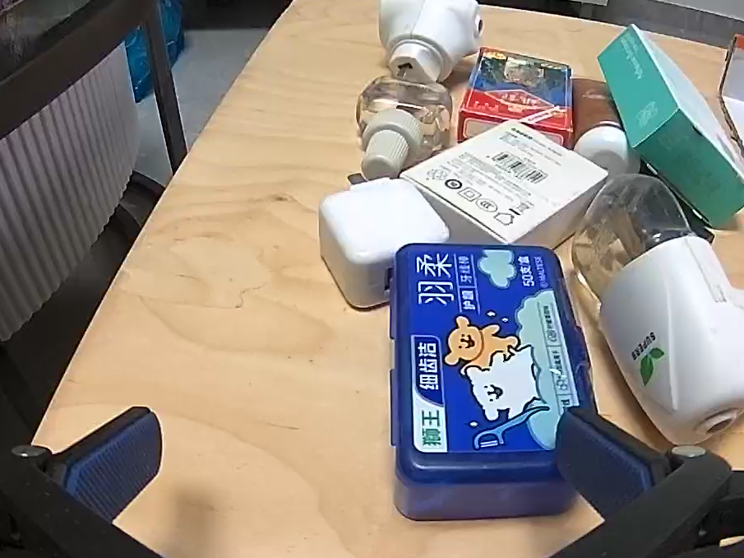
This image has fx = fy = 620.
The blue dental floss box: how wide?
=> 60 millimeters
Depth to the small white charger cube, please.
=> 234 millimeters
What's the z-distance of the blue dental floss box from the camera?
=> 177 millimeters
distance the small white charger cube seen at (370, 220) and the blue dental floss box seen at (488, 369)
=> 82 millimeters
